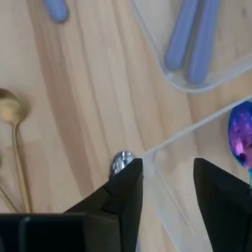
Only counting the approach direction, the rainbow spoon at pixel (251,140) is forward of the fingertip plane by 93 millimeters.
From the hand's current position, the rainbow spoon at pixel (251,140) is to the right.
